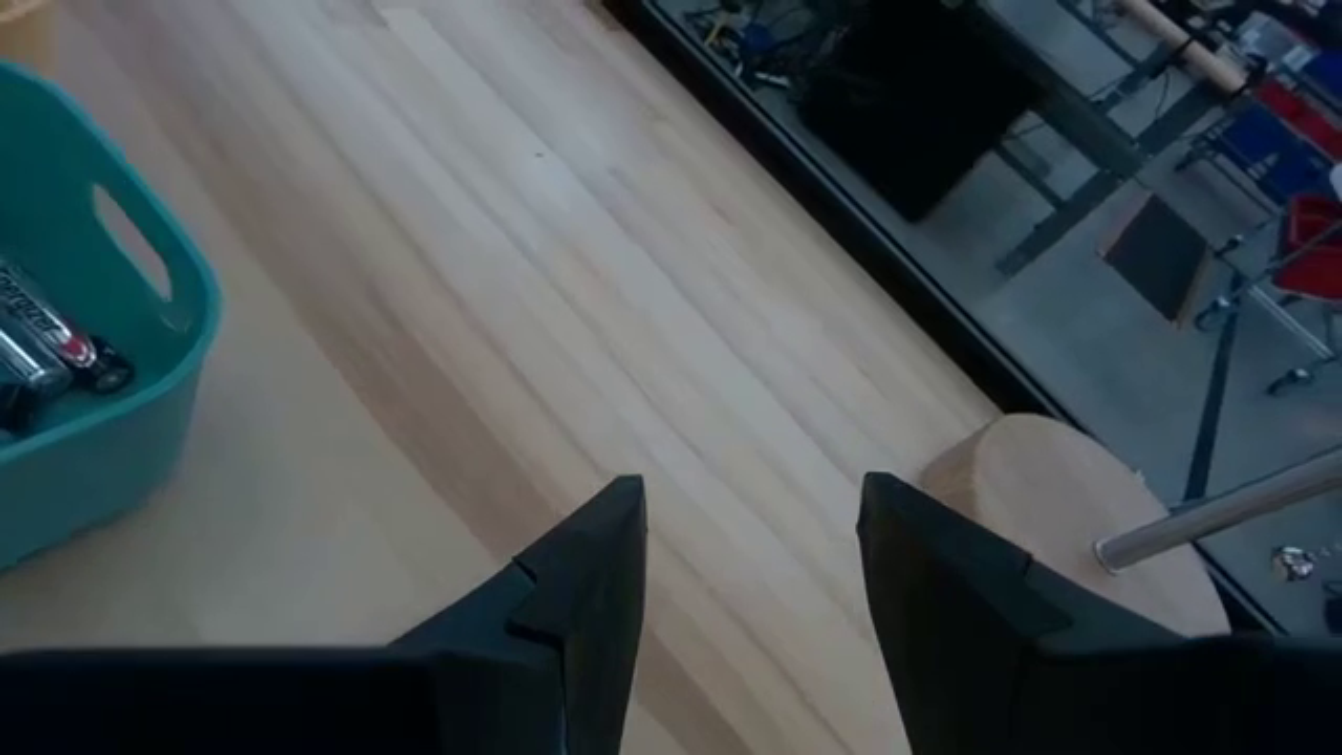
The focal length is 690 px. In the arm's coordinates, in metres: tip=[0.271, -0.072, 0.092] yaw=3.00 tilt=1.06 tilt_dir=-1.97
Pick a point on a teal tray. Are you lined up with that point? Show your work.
Teal tray: pixel (87, 468)
Spot straight below the gripper: (547, 671)
Offset right in the picture ~ -0.107 m
Offset up in the picture ~ 0.016 m
Picture right, in the arm's axes = (cos(yaw), sin(yaw)) = (cos(3.00), sin(3.00)) = (-0.990, 0.141)
Picture up, in the arm's axes = (-sin(yaw), cos(yaw)) = (-0.141, -0.990)
Move = offset right * picture right + offset up * picture up = -0.107 * (-0.990, 0.141) + 0.016 * (-0.141, -0.990) = (0.104, -0.031) m
Goal = tip + move = (0.271, -0.072) + (0.104, -0.031) = (0.375, -0.103) m
Length of the move = sqrt(0.104**2 + (-0.031)**2) = 0.109 m
Lined up (within 0.02 m)? 0.109 >= 0.02, so no
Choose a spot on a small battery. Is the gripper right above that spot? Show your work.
Small battery: pixel (99, 368)
Spot straight below the gripper: (547, 671)
Offset right in the picture ~ -0.128 m
Offset up in the picture ~ 0.056 m
Picture right, in the arm's axes = (cos(yaw), sin(yaw)) = (cos(3.00), sin(3.00)) = (-0.990, 0.141)
Picture up, in the arm's axes = (-sin(yaw), cos(yaw)) = (-0.141, -0.990)
Move = offset right * picture right + offset up * picture up = -0.128 * (-0.990, 0.141) + 0.056 * (-0.141, -0.990) = (0.119, -0.073) m
Goal = tip + move = (0.271, -0.072) + (0.119, -0.073) = (0.390, -0.145) m
Length of the move = sqrt(0.119**2 + (-0.073)**2) = 0.140 m
Lined up (within 0.02 m)? 0.140 >= 0.02, so no
